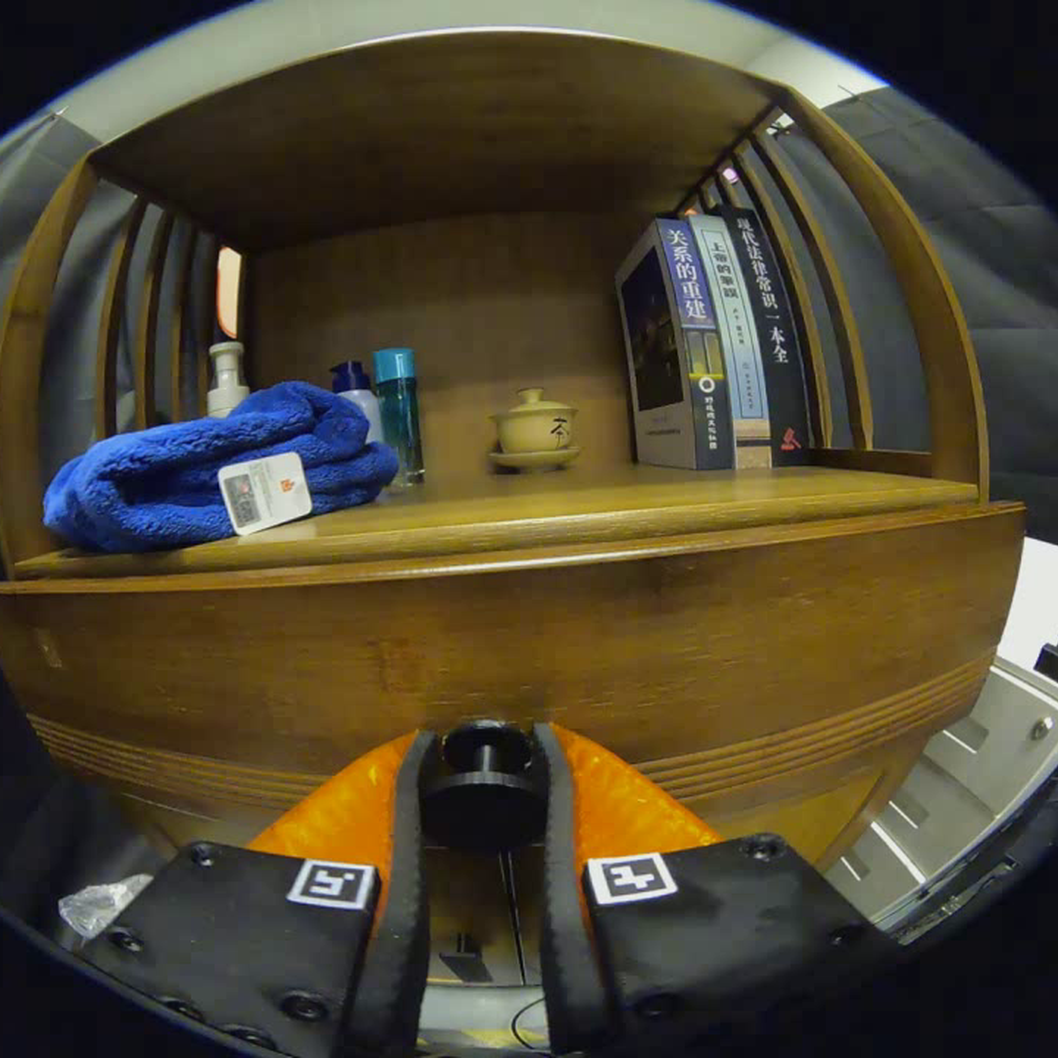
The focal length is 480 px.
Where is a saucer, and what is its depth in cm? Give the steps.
Pixel: (528, 460)
Opposite edges: (493, 461), (575, 458)
Size in pixels = √((575 − 493)² + (461 − 458)²) = 82 px
Actual size ≈ 8.2 cm
Distance = focal length × actual size / size in pixels = 480 × 8.2 / 82 = 48.0 cm
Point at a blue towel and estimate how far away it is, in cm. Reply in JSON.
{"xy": [130, 501], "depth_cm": 16.3}
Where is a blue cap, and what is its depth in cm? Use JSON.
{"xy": [391, 357], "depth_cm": 42.4}
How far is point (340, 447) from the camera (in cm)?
26.7
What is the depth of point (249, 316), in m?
0.501
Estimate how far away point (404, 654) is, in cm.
16.5
